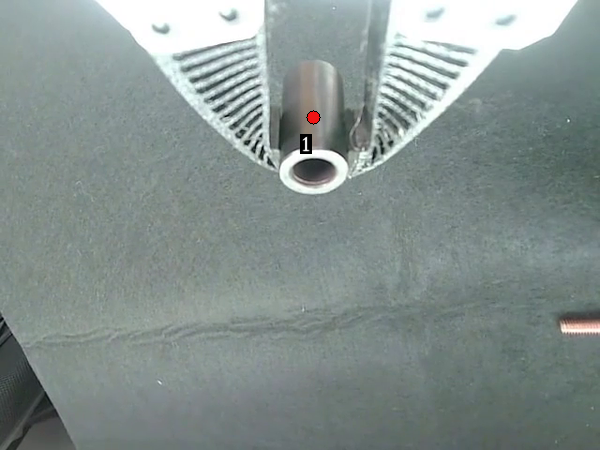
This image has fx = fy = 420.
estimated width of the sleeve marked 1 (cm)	2.1
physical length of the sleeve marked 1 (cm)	4.3
